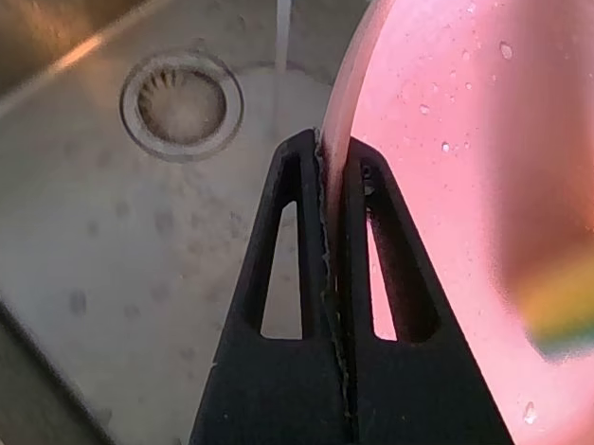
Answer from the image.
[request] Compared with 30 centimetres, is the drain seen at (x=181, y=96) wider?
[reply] No
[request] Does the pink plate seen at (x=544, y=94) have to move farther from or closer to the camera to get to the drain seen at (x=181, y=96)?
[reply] Farther
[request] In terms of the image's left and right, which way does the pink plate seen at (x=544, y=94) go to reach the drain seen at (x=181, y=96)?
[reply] Left
